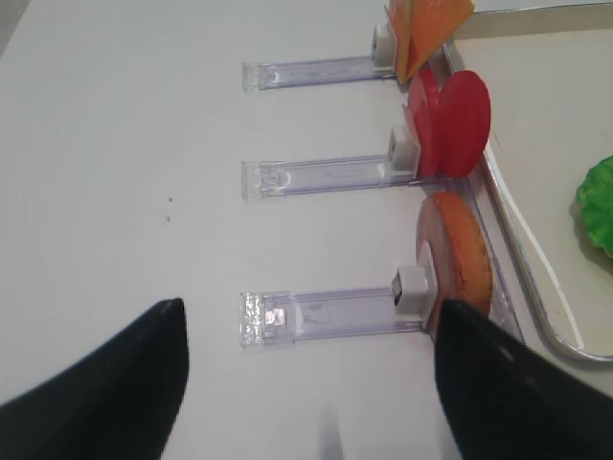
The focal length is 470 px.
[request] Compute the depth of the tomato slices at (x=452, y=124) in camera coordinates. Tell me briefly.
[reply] Looks like 34.2 centimeters.
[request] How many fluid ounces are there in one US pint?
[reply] 16 US fluid ounces
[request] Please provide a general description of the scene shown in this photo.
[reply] A clear plastic rack holds orange, red and brown pieces that resemble toy food, each set beside a small white block. To the right is a shallow, pale tray containing a crinkled green item. Two dark, blurred gripper fingers are visible at the bottom of the view.
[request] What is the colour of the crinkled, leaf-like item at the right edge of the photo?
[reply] Bright green
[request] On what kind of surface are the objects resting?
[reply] A plain white tabletop
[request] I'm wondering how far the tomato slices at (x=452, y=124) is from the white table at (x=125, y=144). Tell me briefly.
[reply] Close to 29.1 centimeters.
